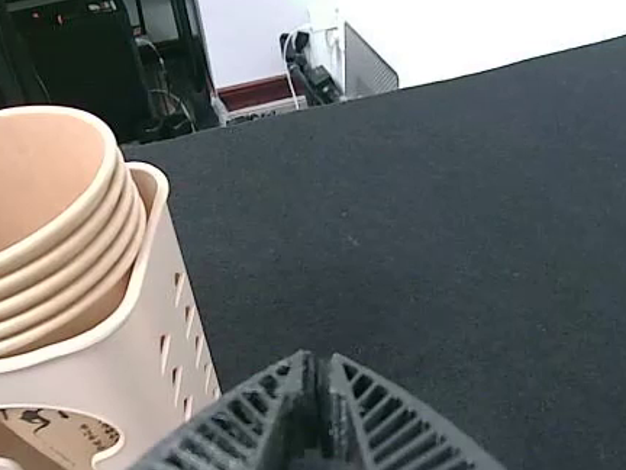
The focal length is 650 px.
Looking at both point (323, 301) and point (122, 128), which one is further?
point (122, 128)

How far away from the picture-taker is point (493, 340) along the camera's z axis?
0.34 metres

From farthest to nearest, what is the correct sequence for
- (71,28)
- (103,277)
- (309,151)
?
(71,28) > (309,151) > (103,277)

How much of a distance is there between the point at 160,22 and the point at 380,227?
149.2 centimetres

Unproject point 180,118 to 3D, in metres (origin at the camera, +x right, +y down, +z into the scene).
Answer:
(-0.306, -0.271, 1.576)

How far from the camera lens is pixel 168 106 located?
1.62 meters

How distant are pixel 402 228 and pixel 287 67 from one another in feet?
4.42

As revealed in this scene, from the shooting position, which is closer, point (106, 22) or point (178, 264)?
point (178, 264)

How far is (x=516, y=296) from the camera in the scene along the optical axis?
14.22 inches

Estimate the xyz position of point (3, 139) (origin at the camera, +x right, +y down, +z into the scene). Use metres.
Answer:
(-0.092, -0.028, 0.208)

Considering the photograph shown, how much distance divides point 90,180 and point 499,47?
735 millimetres

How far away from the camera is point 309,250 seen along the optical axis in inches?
16.05

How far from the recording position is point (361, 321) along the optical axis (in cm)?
36.2

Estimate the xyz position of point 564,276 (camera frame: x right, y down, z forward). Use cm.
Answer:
(14.6, 2.4, 36.8)

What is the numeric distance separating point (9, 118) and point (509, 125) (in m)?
0.37

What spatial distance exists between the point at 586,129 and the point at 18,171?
0.39m

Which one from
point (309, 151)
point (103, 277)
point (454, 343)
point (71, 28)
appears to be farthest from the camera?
point (71, 28)

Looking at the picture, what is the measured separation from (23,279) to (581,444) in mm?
249

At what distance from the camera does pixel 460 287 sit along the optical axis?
37.1cm

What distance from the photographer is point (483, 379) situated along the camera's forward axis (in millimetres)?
324

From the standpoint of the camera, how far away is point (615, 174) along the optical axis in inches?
16.86

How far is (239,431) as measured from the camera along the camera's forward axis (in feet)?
0.35

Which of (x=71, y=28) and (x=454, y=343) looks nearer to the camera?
(x=454, y=343)
